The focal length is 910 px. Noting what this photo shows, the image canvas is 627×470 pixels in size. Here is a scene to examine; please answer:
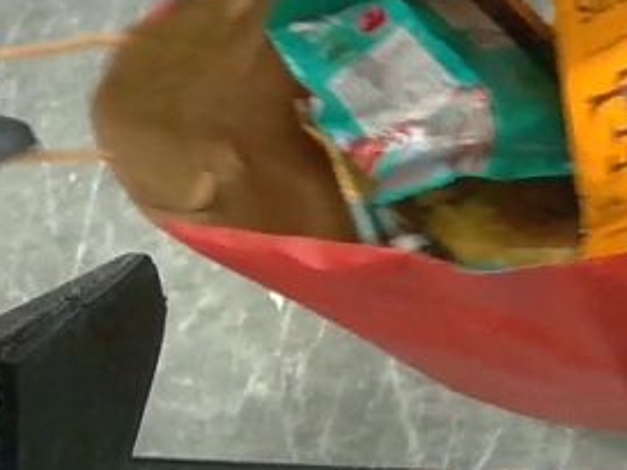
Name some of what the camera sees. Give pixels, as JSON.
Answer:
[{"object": "teal packet", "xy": [400, 92]}]

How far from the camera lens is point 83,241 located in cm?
73.4

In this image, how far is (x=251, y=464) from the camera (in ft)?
2.11

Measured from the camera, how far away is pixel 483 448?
1.800 feet

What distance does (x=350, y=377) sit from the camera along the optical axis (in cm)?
60.1

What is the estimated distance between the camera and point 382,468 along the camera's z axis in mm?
587

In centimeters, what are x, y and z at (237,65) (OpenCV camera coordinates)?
(-3.2, -7.3, 39.2)

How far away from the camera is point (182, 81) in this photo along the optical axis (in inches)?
15.19

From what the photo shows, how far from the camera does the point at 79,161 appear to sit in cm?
74.0

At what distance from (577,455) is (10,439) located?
463 millimetres

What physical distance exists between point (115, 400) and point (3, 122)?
297 mm

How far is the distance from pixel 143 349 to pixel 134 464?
1.901 ft

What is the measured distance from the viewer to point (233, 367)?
2.140 ft

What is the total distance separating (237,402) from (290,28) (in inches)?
13.43

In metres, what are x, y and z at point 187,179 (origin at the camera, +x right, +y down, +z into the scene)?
(-0.051, -0.023, 0.388)
